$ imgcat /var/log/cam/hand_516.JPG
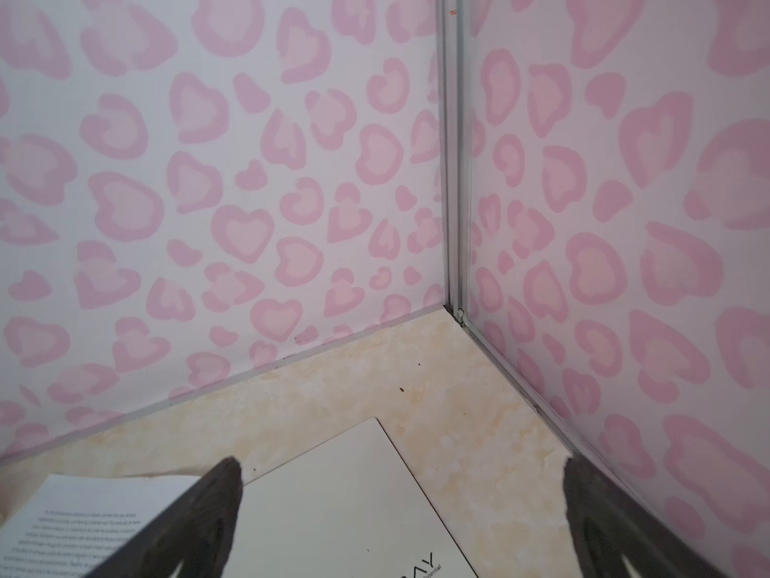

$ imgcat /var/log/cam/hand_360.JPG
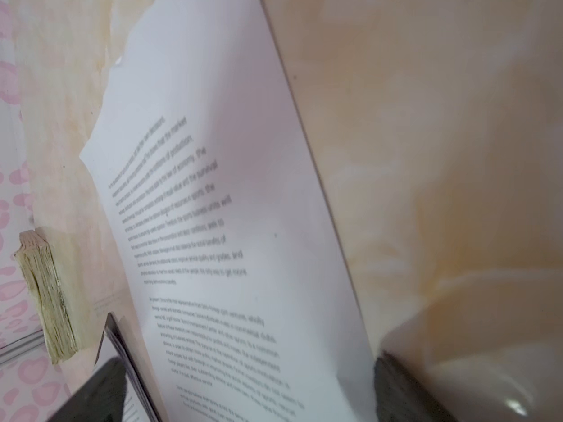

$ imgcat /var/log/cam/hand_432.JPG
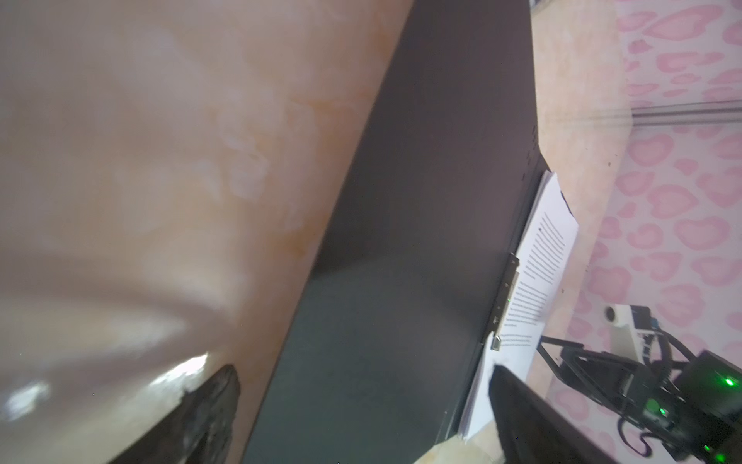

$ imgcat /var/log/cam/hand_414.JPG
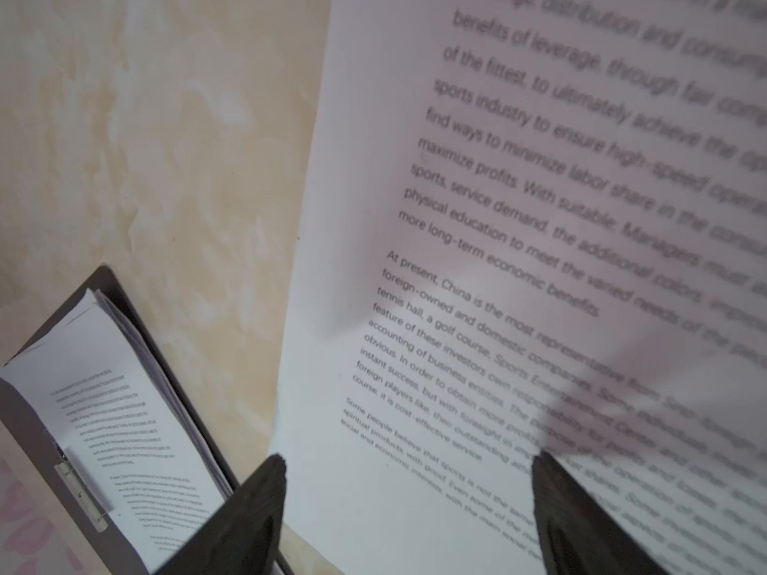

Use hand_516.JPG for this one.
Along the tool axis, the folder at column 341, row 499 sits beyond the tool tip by 14 centimeters.
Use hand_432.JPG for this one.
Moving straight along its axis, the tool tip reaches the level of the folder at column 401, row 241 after 6 centimeters.
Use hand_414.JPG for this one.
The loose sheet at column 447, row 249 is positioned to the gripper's right.
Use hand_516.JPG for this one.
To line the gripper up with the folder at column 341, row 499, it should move 6 centimeters to the left and 23 centimeters down.
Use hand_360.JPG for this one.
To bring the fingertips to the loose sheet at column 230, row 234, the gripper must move 1 centimeter to the left, 1 centimeter up and 5 centimeters forward.
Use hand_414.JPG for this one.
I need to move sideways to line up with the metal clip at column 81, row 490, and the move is 29 centimeters to the left.
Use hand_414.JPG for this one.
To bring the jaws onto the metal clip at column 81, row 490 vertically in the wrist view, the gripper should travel 19 centimeters down.
